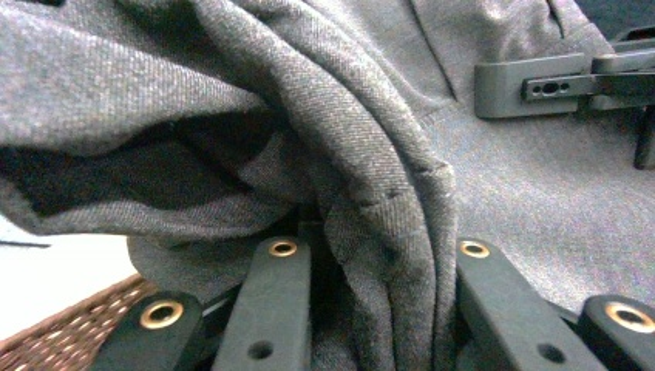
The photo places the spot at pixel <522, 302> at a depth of 6.0 centimeters.
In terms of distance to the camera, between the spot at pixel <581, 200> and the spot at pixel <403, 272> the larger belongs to the spot at pixel <581, 200>.
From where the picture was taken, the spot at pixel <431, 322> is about 6.8 centimeters away.
